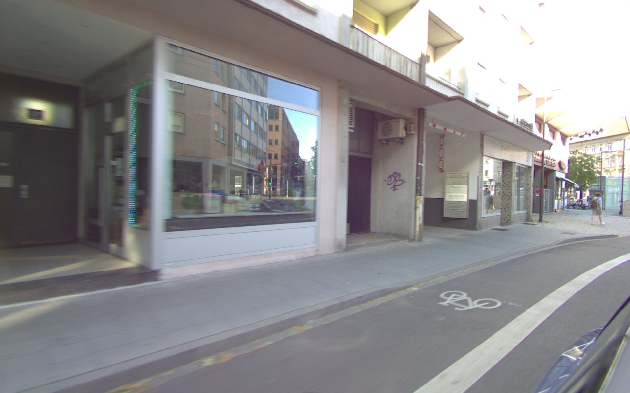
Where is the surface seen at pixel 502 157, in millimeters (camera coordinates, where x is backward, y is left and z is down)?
(-14512, -8531, -1519)

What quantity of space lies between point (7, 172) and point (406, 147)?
9288 millimetres

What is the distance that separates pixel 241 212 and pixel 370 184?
17.6ft

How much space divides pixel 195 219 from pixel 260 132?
4.86 metres

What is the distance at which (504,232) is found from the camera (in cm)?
1218

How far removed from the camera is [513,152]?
1519 centimetres

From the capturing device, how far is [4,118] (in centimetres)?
610

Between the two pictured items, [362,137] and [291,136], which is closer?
[291,136]

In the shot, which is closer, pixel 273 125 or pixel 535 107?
pixel 273 125

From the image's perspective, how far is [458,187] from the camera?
13.2m

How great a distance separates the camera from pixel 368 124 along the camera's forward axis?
1022cm

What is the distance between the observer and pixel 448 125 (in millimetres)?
11239

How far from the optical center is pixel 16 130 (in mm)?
6186

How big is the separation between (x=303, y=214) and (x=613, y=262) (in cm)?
752

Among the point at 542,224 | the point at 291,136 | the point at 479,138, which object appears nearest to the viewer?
the point at 291,136

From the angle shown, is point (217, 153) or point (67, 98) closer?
point (67, 98)

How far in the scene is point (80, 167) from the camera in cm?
674

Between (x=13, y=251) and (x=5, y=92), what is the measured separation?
4.13m

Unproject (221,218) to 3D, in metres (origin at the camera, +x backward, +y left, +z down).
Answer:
(-5.41, 1.49, 0.41)

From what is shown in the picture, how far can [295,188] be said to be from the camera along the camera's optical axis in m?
6.97

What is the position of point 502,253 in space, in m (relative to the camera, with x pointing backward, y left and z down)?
(-8.43, -4.96, 1.52)

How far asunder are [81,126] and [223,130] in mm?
4751

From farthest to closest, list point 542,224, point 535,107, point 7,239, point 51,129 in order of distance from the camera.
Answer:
point 535,107 → point 542,224 → point 51,129 → point 7,239
